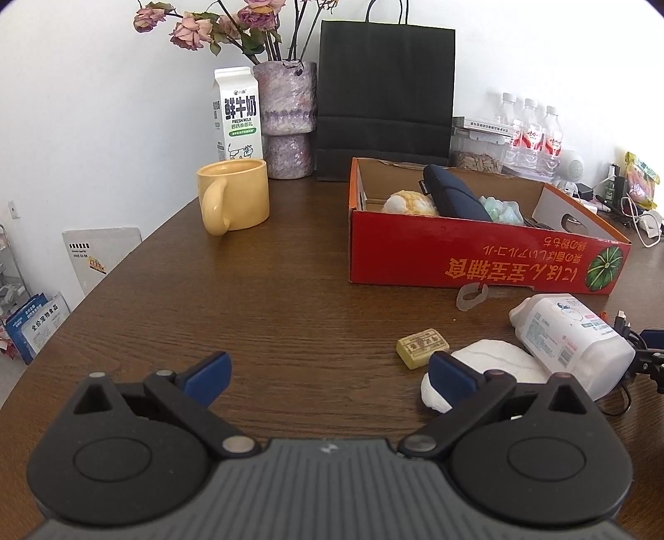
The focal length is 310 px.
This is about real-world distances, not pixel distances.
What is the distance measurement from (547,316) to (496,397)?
0.462 feet

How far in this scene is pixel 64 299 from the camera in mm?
1028

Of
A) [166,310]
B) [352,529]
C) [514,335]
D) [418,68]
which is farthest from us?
[418,68]

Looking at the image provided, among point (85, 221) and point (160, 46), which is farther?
point (85, 221)

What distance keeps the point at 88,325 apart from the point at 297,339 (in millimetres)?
204

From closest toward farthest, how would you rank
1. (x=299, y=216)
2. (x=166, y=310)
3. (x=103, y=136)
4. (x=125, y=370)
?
(x=125, y=370) → (x=166, y=310) → (x=299, y=216) → (x=103, y=136)

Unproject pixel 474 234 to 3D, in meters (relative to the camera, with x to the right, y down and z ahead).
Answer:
(0.122, -0.036, 0.240)

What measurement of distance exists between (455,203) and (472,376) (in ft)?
0.71

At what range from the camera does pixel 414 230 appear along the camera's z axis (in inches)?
9.64

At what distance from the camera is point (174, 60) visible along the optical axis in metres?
0.55

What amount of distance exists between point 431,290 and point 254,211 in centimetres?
24.3

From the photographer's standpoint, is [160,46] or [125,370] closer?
[125,370]

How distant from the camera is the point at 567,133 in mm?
556

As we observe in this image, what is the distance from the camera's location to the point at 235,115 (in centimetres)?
47.7

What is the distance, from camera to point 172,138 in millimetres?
658

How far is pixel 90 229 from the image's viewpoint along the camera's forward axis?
0.82 m

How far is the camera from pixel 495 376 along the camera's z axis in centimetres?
9.0

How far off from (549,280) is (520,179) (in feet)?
0.79

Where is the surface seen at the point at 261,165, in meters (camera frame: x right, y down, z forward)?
(-0.088, -0.143, 0.373)

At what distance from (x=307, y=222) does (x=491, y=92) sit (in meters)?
0.55

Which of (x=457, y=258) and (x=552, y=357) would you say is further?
(x=457, y=258)

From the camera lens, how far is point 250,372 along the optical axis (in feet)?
0.64

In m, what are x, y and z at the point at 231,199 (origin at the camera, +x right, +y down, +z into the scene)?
(-0.121, -0.096, 0.360)
